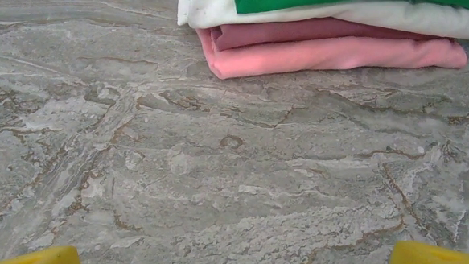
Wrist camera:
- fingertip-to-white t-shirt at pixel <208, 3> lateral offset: Left: 1.8 centimeters.
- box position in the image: Not in the image.
